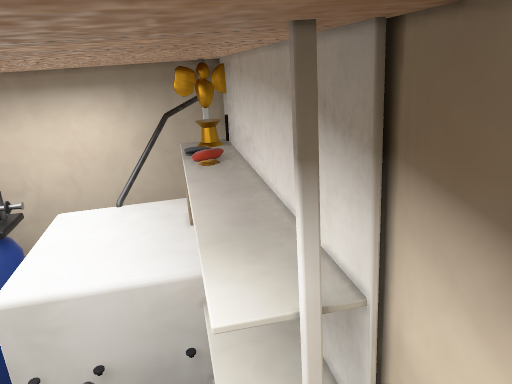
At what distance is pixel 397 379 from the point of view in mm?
1260

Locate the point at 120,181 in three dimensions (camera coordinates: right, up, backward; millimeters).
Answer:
(-1576, 122, -4693)

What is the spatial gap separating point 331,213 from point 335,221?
42mm

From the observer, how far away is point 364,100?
112.7 centimetres

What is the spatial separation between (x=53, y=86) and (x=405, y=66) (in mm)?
4197

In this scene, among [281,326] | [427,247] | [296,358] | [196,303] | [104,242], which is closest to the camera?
[427,247]

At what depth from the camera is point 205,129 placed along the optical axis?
3.87 meters

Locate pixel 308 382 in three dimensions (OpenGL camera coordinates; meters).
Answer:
(0.164, -0.596, -1.262)

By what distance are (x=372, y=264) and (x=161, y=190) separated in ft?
12.81

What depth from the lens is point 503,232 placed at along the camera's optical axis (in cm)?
76.2

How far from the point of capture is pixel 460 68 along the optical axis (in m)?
0.82

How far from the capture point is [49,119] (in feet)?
14.28

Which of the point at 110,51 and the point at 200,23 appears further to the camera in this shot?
the point at 110,51

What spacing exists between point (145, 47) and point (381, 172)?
1.05 meters

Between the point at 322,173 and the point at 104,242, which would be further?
the point at 104,242

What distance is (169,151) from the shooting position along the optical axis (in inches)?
185.47

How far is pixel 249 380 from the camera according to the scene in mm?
1715

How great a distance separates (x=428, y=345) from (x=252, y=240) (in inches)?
33.74

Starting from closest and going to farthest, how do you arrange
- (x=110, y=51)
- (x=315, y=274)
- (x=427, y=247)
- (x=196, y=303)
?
(x=427, y=247), (x=315, y=274), (x=110, y=51), (x=196, y=303)

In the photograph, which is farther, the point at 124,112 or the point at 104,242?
the point at 124,112

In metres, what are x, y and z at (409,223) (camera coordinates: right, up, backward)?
(0.411, -0.084, -1.080)

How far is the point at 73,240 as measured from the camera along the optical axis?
2795 millimetres

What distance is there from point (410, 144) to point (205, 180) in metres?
1.86
